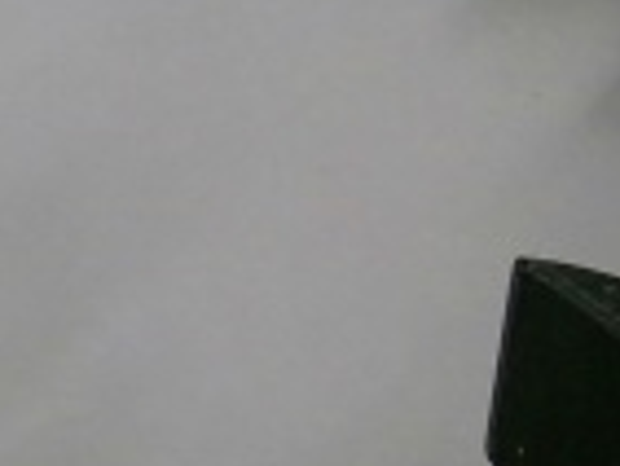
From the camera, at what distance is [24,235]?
190mm

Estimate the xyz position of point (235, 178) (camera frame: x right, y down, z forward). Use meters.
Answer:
(-0.017, -0.012, 0.213)

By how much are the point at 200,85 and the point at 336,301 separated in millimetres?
57

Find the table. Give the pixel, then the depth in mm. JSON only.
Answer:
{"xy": [142, 103], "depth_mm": 212}

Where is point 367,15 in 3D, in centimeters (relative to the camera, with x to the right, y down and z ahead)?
(1.2, -5.2, 24.3)

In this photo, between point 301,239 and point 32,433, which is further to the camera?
point 301,239

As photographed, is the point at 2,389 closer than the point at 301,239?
Yes

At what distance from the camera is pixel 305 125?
0.738ft

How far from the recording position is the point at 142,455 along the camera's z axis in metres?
0.183

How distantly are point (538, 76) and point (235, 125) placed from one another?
80 millimetres

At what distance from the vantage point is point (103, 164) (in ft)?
0.665

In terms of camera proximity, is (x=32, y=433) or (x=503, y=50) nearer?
(x=32, y=433)

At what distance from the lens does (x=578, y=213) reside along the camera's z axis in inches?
9.56

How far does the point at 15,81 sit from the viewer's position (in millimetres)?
203

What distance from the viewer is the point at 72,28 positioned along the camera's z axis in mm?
213

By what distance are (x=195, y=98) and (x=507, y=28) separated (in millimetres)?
85

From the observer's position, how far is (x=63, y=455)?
177mm

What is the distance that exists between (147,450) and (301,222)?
6.2 cm
